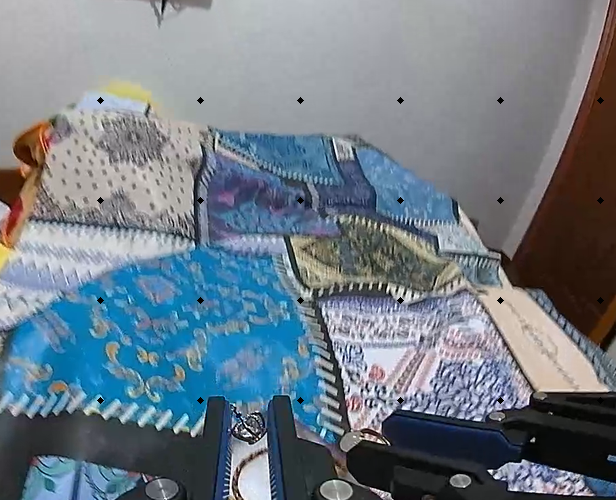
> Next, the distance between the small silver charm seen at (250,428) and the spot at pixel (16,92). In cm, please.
About 143.1 centimetres
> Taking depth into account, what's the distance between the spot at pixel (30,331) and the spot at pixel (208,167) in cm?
About 42.9 centimetres
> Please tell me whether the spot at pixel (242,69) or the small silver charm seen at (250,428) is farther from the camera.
The spot at pixel (242,69)
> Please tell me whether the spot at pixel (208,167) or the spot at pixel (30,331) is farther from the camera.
The spot at pixel (208,167)
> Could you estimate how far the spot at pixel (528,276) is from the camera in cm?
About 212.7 centimetres
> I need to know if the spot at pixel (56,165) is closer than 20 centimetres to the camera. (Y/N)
N
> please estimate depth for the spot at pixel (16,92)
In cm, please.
About 107.8 centimetres
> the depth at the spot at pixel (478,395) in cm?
About 25.9 centimetres
